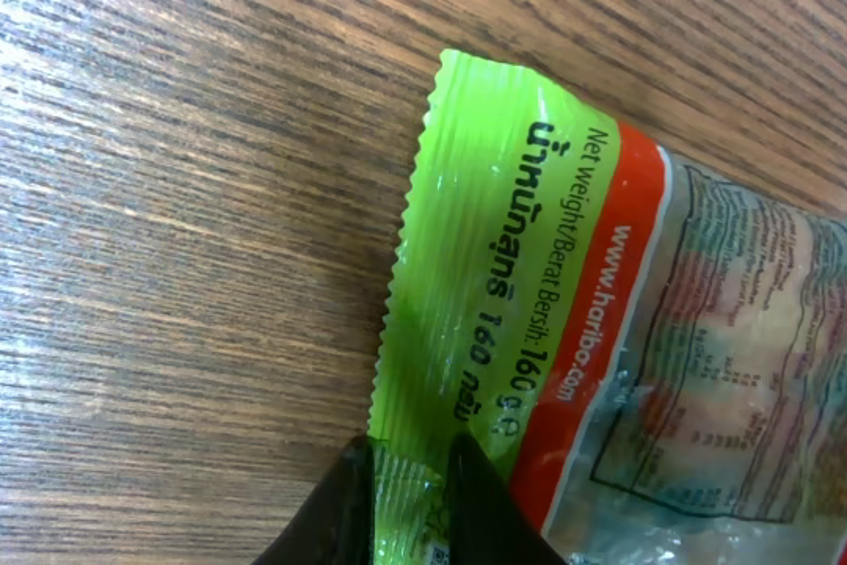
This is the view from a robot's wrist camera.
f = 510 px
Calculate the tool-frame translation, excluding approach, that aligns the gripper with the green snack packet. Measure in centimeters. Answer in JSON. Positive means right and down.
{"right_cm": 4.3, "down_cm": -2.6}
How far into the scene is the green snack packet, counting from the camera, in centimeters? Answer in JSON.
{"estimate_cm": 9.0}
